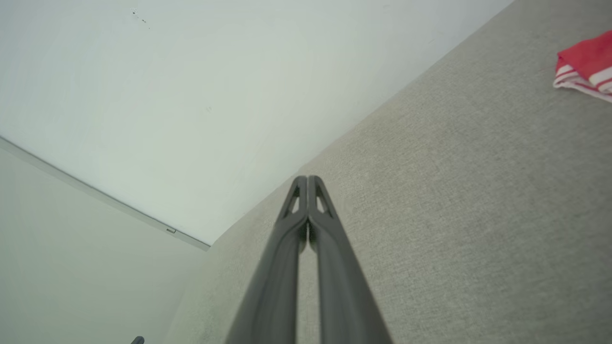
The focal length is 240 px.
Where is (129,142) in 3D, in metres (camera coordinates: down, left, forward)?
(-0.087, 0.595, 0.777)

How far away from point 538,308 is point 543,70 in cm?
21.5

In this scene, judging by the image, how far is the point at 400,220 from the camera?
233 millimetres

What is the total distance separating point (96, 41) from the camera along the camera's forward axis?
58.4 centimetres

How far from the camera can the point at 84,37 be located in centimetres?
57.9

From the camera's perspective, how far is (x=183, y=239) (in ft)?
3.56

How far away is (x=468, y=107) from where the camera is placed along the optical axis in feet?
0.84

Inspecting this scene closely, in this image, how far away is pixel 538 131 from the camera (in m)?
0.18

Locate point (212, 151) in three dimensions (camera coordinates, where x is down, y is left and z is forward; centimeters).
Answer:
(-5.5, 30.4, 76.4)

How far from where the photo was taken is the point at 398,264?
0.21 meters

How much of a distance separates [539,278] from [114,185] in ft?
3.96

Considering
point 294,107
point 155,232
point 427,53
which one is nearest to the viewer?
point 427,53

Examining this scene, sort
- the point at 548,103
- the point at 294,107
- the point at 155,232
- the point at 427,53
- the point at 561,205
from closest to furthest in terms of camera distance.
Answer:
the point at 561,205 → the point at 548,103 → the point at 427,53 → the point at 294,107 → the point at 155,232

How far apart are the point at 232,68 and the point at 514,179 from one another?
60.7 centimetres

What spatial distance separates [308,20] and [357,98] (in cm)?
21.6

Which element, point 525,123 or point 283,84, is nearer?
point 525,123

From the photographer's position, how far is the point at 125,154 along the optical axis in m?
0.81

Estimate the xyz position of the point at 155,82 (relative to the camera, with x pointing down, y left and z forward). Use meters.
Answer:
(-0.237, 0.419, 0.641)

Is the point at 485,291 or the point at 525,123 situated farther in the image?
the point at 525,123

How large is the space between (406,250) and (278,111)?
530 mm

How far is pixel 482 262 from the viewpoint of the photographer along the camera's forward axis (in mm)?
163

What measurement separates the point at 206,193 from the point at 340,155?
2.137 ft

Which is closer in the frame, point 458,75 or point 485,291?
point 485,291
